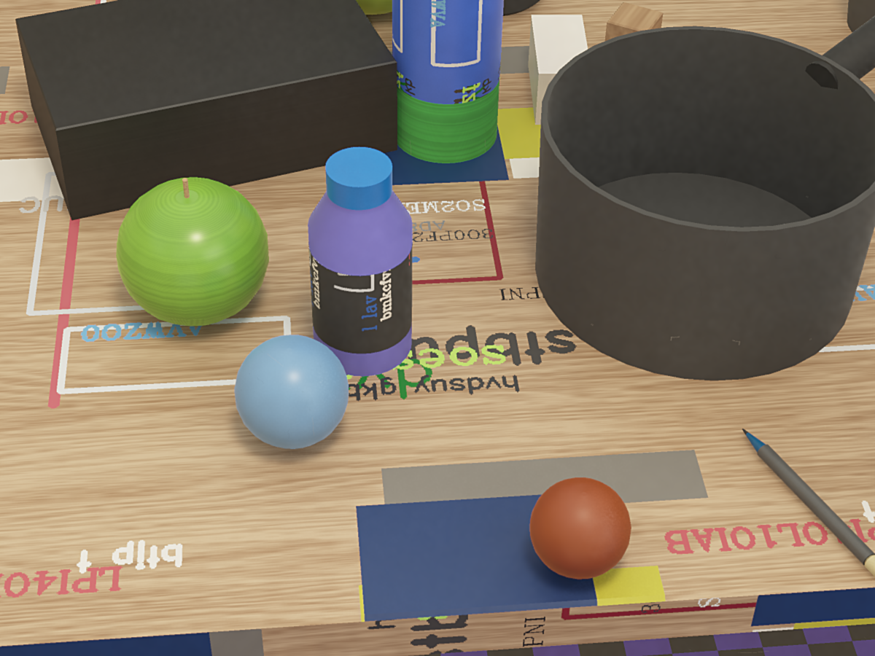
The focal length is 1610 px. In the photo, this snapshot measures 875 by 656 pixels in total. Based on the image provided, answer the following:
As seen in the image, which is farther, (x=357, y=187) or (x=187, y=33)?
(x=187, y=33)

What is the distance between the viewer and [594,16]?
102.3 cm

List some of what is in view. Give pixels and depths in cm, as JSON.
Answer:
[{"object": "bottle", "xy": [362, 264], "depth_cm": 73.0}]

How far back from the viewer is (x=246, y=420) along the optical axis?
2.362ft

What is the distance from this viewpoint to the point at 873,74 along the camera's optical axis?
978 mm

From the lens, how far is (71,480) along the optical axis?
725 millimetres

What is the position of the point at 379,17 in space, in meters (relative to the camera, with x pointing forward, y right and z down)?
(1.018, -0.037, -0.196)

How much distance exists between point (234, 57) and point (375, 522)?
0.297 meters

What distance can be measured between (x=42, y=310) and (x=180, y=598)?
20.2 cm

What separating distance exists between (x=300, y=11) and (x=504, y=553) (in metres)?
0.364

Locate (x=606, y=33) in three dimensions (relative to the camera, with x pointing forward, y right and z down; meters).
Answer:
(0.975, 0.102, -0.178)

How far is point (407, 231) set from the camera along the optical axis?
2.421ft

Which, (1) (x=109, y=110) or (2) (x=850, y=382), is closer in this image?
(2) (x=850, y=382)

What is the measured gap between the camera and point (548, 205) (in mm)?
780

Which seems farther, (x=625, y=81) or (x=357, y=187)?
(x=625, y=81)

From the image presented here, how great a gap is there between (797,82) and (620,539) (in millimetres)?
295

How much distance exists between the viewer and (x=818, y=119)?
0.835 m

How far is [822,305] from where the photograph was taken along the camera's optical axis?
0.767 m
